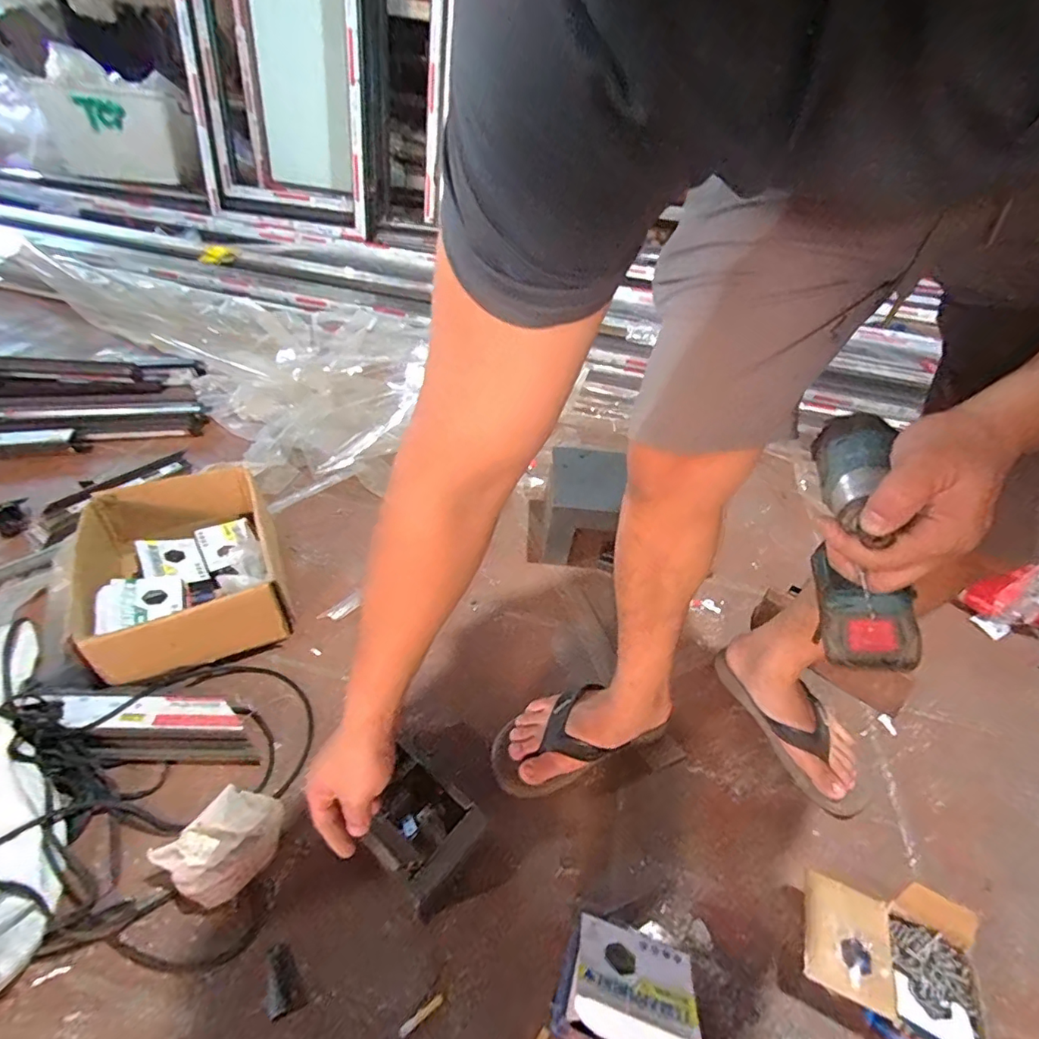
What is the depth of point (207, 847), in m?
0.58
